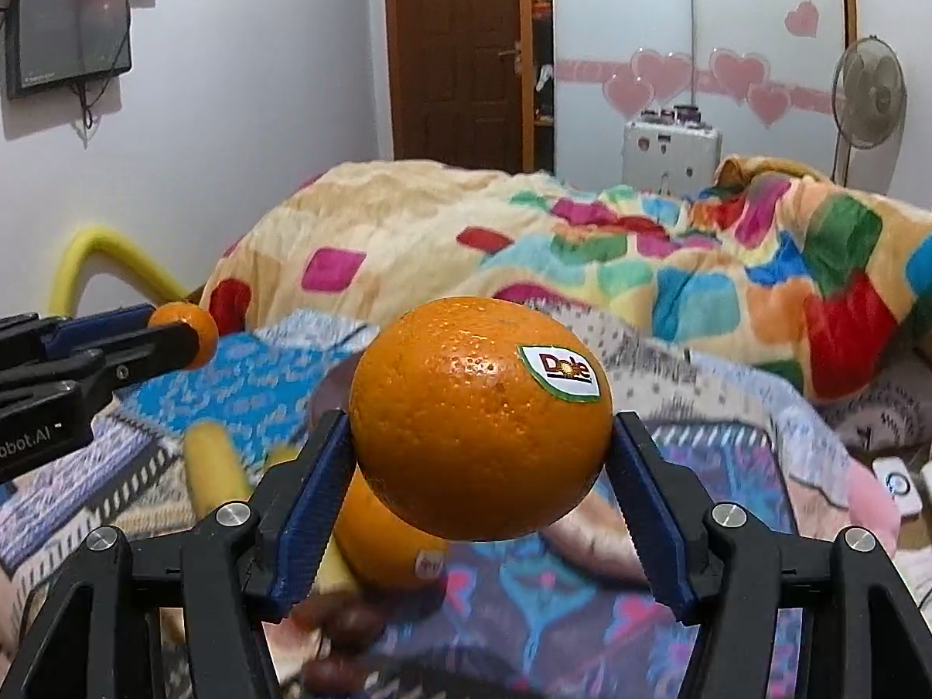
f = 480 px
Width of the large orange at 479,406 greater than 2 cm?
a. Yes
b. No
Answer:
a.
depth from camera for the large orange at 479,406
a. 9.1 cm
b. 4.5 cm
c. 2.2 cm
d. 1.1 cm
Answer:
a.
